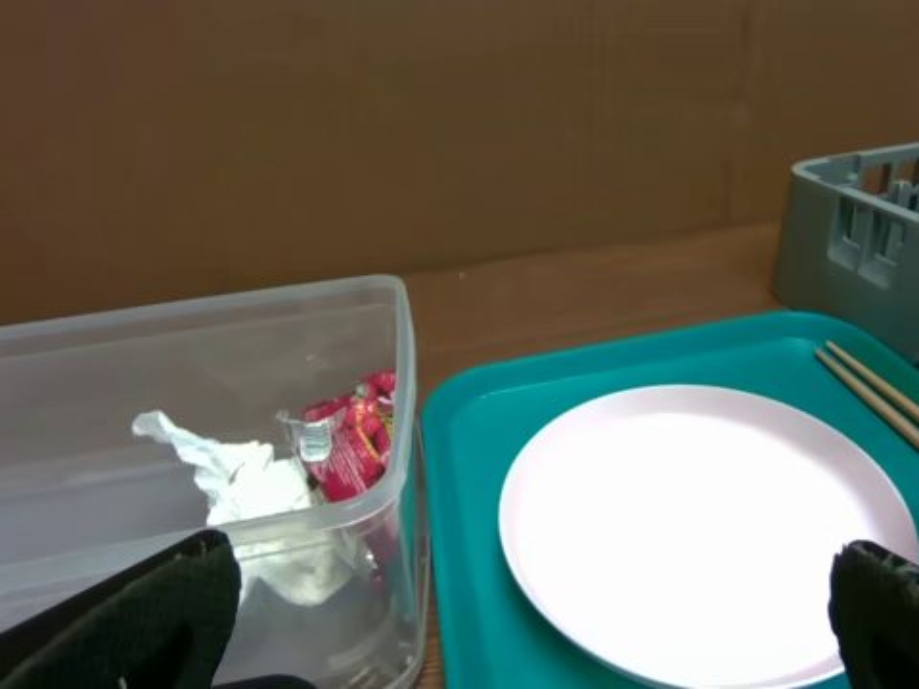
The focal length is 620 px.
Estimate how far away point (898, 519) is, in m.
0.28
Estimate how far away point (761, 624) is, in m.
0.25
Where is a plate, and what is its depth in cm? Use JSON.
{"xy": [692, 496], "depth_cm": 31.4}
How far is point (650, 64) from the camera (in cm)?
55.4
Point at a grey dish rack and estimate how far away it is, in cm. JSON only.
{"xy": [891, 207], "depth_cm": 38.7}
